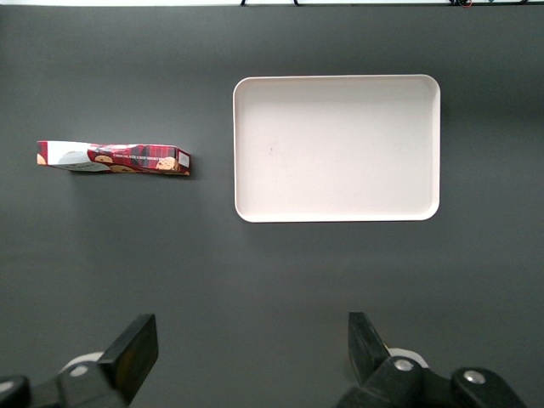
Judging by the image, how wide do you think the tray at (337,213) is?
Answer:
27.0 centimeters, roughly.
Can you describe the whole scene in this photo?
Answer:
A dark grey surface is seen from above, with a pale, empty rectangular tray on the right and a red and white box with cookie pictures on the left. Two black gripper parts reach in from the bottom edge.
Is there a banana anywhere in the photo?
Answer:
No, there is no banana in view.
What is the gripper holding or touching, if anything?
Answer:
Nothing
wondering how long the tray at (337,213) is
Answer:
It comes to about 38.3 centimeters.
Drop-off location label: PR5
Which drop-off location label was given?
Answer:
The drop-off location label is PR5.
